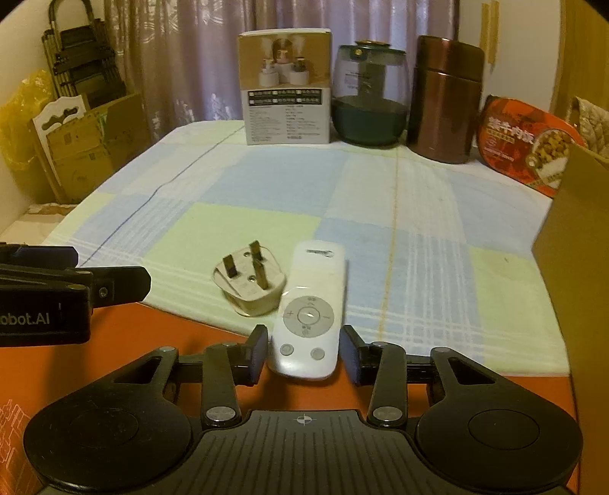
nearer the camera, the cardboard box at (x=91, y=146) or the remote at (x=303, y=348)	remote
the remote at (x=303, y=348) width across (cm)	4.0
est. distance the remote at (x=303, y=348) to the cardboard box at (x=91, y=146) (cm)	107.7
